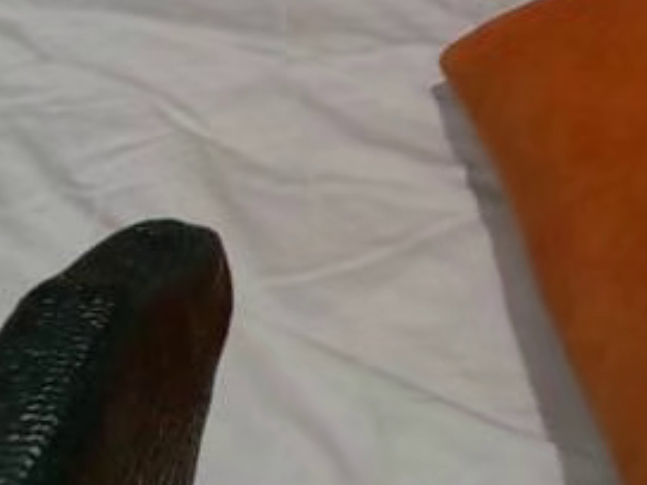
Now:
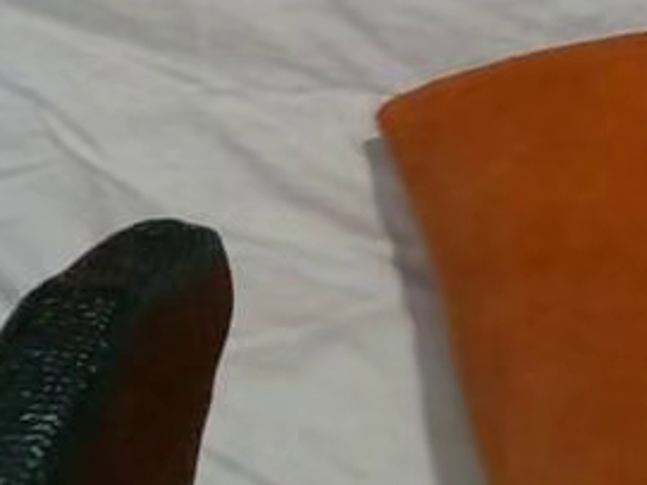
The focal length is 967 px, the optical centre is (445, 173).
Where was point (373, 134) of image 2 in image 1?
[439, 79]
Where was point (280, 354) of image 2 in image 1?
[376, 269]
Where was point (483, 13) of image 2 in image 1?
out of view
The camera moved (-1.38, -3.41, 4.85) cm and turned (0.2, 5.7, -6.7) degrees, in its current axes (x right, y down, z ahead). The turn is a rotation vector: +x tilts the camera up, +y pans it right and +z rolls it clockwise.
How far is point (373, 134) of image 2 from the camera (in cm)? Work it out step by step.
Match in image 1: (439, 79)
Lens distortion: small
Corrected for the turn = (439, 79) rotated by (-0.2, -5.7, 6.7) degrees = (354, 76)
Shift in y = 76 - 134 = -58 px
Pixels from centre = 76 - 173 = -97 px
Depth = (focal length × move down - pixels from centre × move ahead) / shift = (967 × (-3.41) - (-97) × 4.85) / (-58) = (-3297.47 - (-470.45)) / (-58) = -2827.02 / (-58) = 48.7 cm
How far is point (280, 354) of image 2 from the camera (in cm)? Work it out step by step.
Match in image 1: (376, 269)
Lens distortion: small
Corrected for the turn = (376, 269) rotated by (-0.2, -5.7, 6.7) degrees = (267, 259)
Shift in y = 259 - 354 = -95 px
Pixels from centre = 259 - 173 = 86 px
Depth = (focal length × move down - pixels from centre × move ahead) / shift = (967 × (-3.41) - 86 × 4.85) / (-95) = (-3297.47 - 417.1) / (-95) = -3714.57 / (-95) = 39.1 cm
